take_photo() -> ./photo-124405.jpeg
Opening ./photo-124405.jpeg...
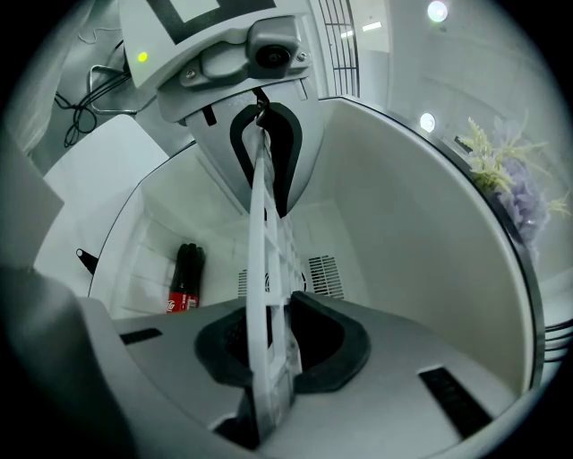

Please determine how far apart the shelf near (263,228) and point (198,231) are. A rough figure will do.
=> About 336mm.
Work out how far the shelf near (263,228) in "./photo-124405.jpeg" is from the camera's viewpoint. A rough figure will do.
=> About 81mm.
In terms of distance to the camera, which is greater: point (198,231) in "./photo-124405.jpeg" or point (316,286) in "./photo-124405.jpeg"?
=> Point (198,231) in "./photo-124405.jpeg".
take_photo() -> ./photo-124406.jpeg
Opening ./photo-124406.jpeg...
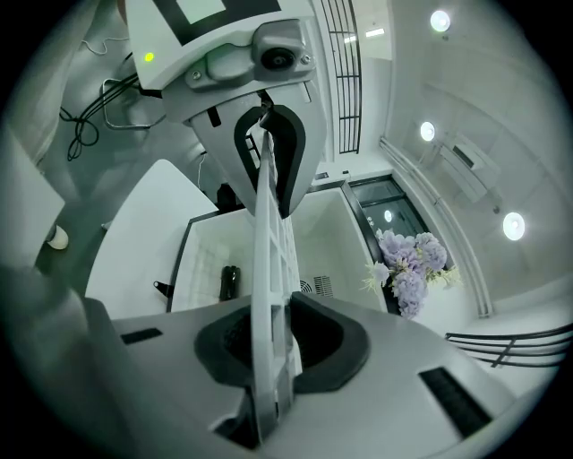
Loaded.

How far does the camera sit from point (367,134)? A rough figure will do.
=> About 3831mm.
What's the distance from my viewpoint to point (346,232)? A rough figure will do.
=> About 283mm.
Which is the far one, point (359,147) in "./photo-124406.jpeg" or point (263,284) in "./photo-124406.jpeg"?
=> Point (359,147) in "./photo-124406.jpeg".
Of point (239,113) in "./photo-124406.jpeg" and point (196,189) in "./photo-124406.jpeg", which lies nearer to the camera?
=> Point (239,113) in "./photo-124406.jpeg".
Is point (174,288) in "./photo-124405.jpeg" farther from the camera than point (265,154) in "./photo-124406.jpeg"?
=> Yes.
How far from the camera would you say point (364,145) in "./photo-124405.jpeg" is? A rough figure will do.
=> About 124mm.
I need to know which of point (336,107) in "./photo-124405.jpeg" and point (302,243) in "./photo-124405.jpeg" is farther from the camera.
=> Point (302,243) in "./photo-124405.jpeg".
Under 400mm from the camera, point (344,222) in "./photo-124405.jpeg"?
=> Yes.
